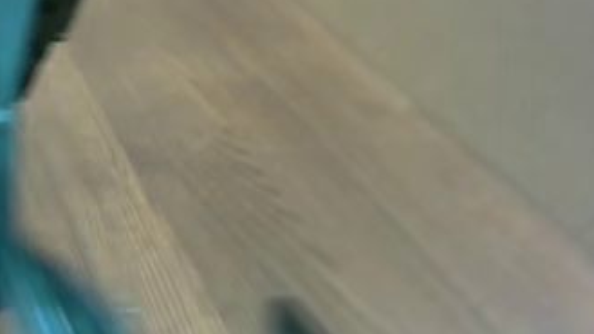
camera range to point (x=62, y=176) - 20.1in
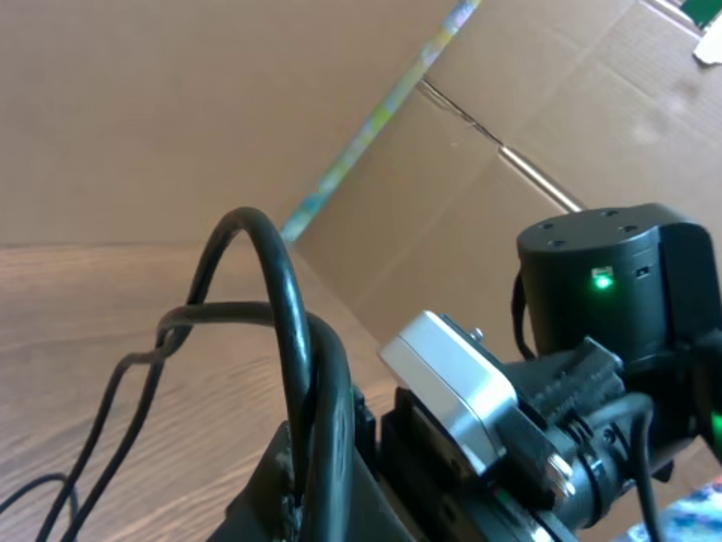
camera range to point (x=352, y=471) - 2.8in
